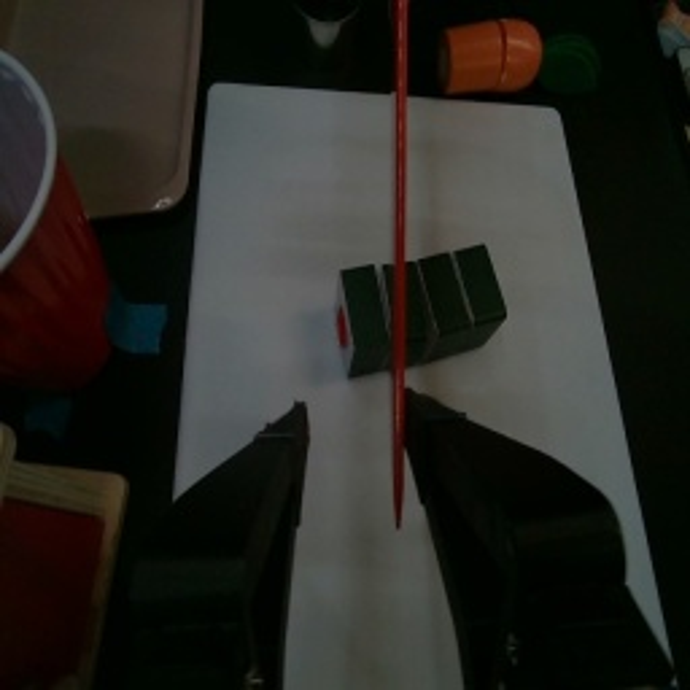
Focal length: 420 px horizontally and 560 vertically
In camera coordinates, the spot at pixel column 375, row 613 has a depth of 216 mm.
Taking depth into account, the spot at pixel column 610, row 125 and the spot at pixel column 17, row 214 are 400 mm apart.
The actual distance between the spot at pixel column 454, row 378 and the spot at pixel column 535, row 171 is close to 142 mm.
The distance from the spot at pixel column 375, row 613 to the spot at pixel column 109, row 141 is 280 mm.
The distance from the camera to the spot at pixel column 198, row 599 is 73 mm.
The distance between the lens and the spot at pixel column 109, row 141 is 278 mm.
Relative to the camera, the spot at pixel column 535, row 171 sits at a depth of 302 mm.
The z-distance from the camera to the spot at pixel column 454, row 378 is 252 mm.
